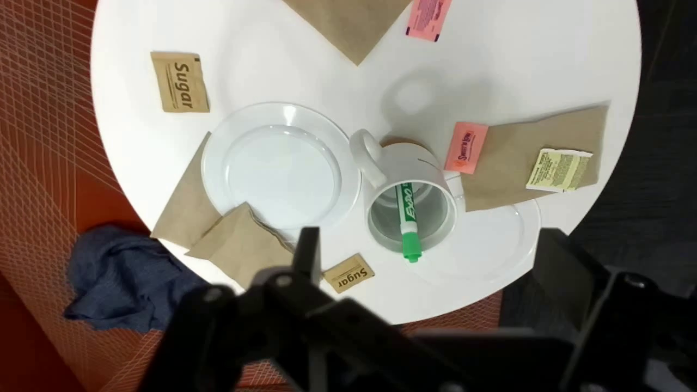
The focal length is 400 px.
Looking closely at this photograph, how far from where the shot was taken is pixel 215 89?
1.386 feet

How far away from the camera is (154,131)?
444 millimetres

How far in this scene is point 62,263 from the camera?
0.860 metres

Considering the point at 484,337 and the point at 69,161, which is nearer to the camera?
the point at 484,337

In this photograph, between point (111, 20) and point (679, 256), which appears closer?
point (111, 20)

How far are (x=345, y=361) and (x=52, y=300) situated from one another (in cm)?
110.0

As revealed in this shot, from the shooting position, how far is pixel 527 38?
1.331 ft

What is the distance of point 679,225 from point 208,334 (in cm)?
183.1

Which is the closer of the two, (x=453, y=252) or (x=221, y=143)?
(x=221, y=143)

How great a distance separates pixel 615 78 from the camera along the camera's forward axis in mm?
430

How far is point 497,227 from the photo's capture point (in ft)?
1.714

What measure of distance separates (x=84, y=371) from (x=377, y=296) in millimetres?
937

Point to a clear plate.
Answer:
(280, 169)

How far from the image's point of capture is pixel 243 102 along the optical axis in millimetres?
431

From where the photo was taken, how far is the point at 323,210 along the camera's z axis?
1.628ft

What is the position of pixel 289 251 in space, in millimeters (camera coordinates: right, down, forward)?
(-81, 70, 519)

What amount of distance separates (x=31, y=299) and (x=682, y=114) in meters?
1.852

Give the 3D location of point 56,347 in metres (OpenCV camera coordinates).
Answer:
(-0.741, 0.378, 1.006)
